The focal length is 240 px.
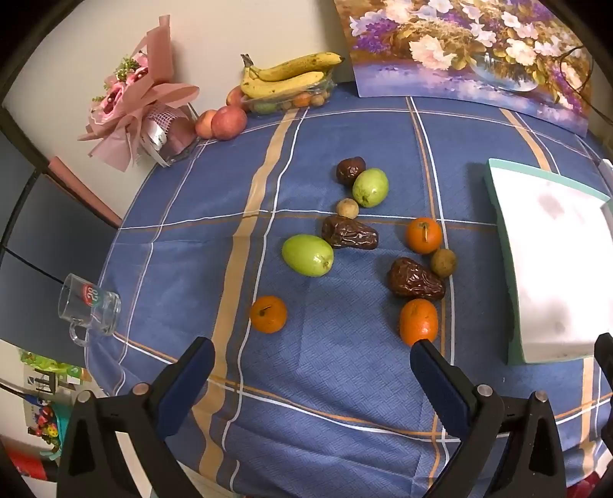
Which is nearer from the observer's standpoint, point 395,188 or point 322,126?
point 395,188

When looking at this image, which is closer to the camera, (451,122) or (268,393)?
(268,393)

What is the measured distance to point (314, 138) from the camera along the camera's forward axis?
0.321m

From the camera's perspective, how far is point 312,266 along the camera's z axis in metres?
0.211

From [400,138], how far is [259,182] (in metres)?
0.210

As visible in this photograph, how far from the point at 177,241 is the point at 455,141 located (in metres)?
0.437

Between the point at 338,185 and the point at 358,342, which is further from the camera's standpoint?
the point at 338,185

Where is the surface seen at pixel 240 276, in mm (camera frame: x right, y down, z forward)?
(-79, 8, 259)

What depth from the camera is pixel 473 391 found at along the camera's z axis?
6.0cm

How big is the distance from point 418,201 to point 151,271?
0.393 meters

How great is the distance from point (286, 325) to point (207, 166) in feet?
1.127

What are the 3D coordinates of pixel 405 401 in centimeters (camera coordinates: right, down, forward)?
(8.0, 11.1, 16.3)

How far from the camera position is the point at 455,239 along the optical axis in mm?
205

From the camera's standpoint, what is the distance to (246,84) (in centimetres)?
34.8

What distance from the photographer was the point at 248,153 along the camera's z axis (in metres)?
0.357

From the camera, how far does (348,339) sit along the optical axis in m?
0.200

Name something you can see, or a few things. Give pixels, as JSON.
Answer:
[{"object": "pink bouquet", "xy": [134, 96]}, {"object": "glass mug", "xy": [88, 304]}]

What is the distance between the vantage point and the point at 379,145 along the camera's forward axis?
0.280 m
